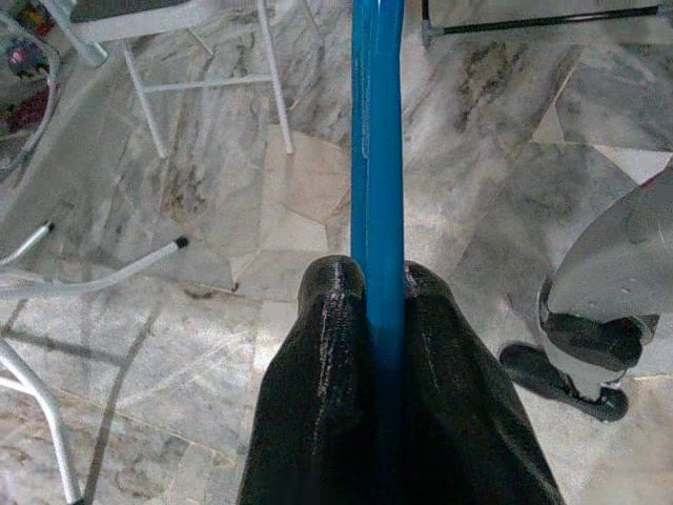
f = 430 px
Work out how far the spot at pixel (300, 177) is from the camera's viewpoint. Answer in a sentence.
It's 101.9 centimetres away.
quick check: the spot at pixel (321, 331) or the spot at pixel (558, 439) closer to cam? Tell me briefly.
the spot at pixel (321, 331)
How far does the camera sit from the spot at pixel (247, 124)? Tell me briefly.
Roughly 115.6 centimetres.
From the camera, how far is the spot at pixel (140, 429)? Tell me briefly.
83.7 centimetres, roughly.
What's the depth of the spot at pixel (380, 365) in this frame? Answer in a sentence.
It's 6.7 centimetres away.
What's the distance to the spot at pixel (543, 294) from the camera position? Tell me briefly.
About 43.4 centimetres from the camera.
Judging from the image, how far is the spot at pixel (380, 365) from the spot at pixel (247, 124)? Tell me briefly.
Best guess: 117.5 centimetres.
